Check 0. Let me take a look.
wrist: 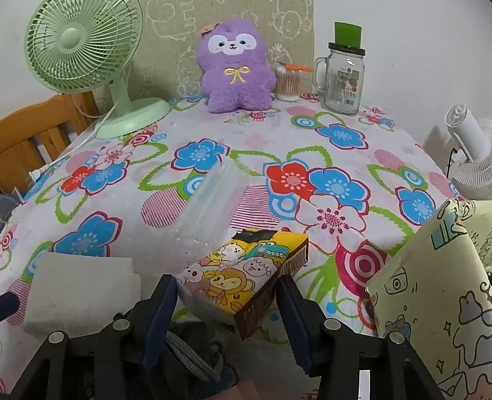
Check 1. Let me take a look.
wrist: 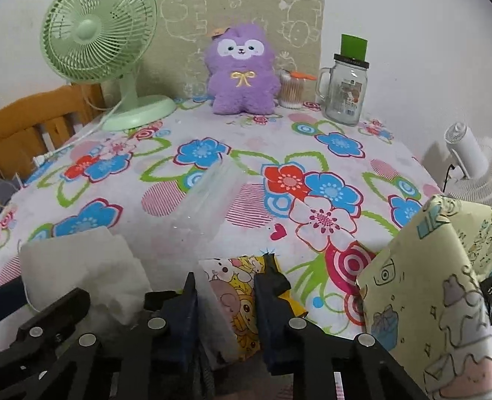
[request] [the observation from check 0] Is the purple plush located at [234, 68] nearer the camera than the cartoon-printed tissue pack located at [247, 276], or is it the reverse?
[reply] the cartoon-printed tissue pack
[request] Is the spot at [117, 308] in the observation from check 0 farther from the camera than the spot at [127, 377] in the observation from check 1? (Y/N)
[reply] Y
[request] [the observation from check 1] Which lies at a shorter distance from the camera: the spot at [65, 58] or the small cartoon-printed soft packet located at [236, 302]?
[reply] the small cartoon-printed soft packet located at [236, 302]
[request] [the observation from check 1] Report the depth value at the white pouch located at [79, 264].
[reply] 10.7 cm
